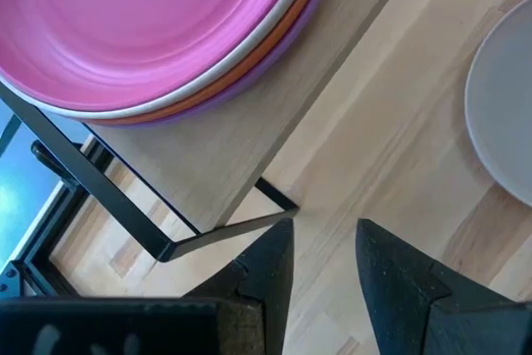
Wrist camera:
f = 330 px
In the pointing direction, the distance still to close between the jaws and the pink plate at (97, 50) is 6.1 centimeters.
With the gripper as reference, the pink plate sits to the left.
The gripper, to aim squarely at the pink plate, must move in the image up.
